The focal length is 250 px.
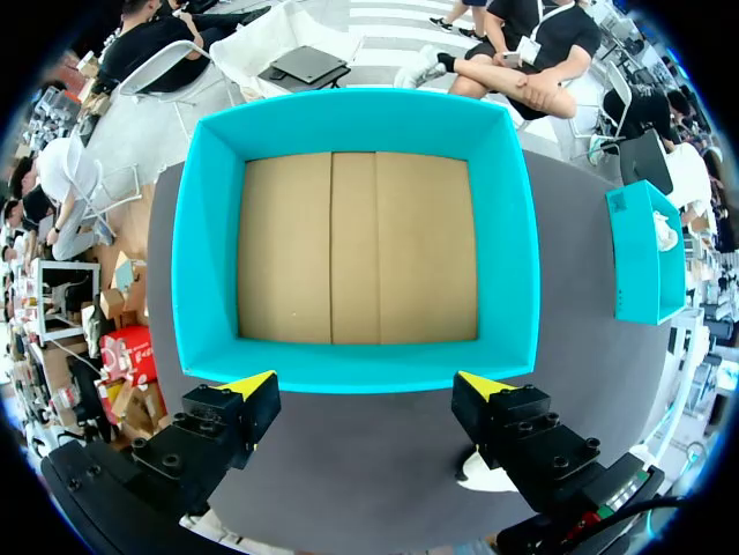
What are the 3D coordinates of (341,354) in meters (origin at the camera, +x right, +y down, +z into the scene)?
(-0.032, 0.087, 0.290)

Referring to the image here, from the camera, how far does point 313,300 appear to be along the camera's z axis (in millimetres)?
332

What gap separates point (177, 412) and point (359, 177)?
0.565m

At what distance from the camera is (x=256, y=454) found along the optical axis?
1.103ft

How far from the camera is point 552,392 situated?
1.125 feet

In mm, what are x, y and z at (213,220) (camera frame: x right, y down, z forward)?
(-200, -81, 263)

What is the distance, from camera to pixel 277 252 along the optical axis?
1.087 ft

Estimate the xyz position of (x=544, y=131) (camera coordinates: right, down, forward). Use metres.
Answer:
(1.271, -1.089, 1.150)

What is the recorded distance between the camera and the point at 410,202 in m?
0.333

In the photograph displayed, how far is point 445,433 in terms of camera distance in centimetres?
34.0

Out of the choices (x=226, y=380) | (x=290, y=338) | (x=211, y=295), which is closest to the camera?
(x=226, y=380)

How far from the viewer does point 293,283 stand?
33.2 cm

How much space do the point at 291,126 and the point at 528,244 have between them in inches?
12.12

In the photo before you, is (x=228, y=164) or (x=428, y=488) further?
(x=428, y=488)

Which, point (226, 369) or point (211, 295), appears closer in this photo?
point (226, 369)

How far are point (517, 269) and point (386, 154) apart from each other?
24.6 cm

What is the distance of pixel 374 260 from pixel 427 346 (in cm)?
13.8

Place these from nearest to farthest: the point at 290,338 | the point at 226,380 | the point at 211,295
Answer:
the point at 226,380, the point at 211,295, the point at 290,338

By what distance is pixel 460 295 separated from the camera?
0.335 m

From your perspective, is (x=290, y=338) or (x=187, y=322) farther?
(x=290, y=338)

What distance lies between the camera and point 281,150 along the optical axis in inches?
12.35

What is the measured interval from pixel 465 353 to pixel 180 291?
33.5cm

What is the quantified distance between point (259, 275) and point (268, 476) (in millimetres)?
391
